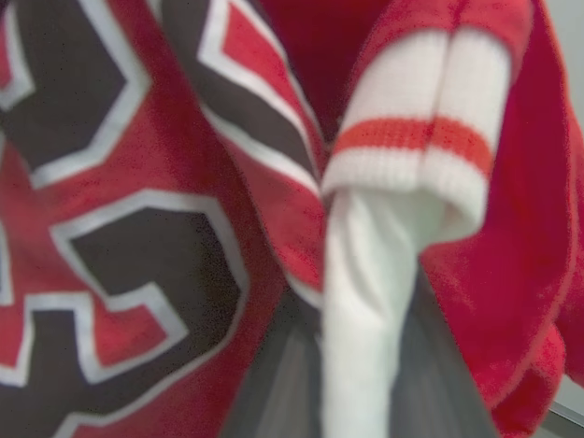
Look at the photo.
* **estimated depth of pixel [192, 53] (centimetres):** 6.5
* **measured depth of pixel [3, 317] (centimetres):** 9.0
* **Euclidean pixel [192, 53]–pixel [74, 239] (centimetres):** 4.0
